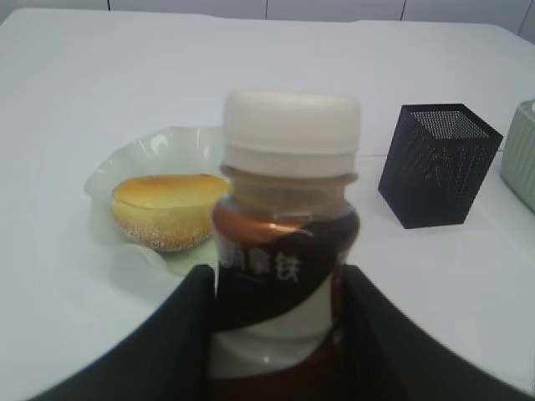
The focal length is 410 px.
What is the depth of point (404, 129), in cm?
42.9
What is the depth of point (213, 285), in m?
0.11
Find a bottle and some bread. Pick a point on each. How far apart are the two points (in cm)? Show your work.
Bottle: pixel (285, 221), depth ~ 9.0 cm
Bread: pixel (162, 212), depth ~ 33.9 cm
Offset across the image ~ 9.2 cm
Depth offset = 33.9 - 9.0 = 24.9 cm
Total distance = sqrt(offset across the image**2 + depth offset**2) = sqrt(9.2**2 + 24.9**2) = 26.5 cm
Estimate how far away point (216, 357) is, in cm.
9.7
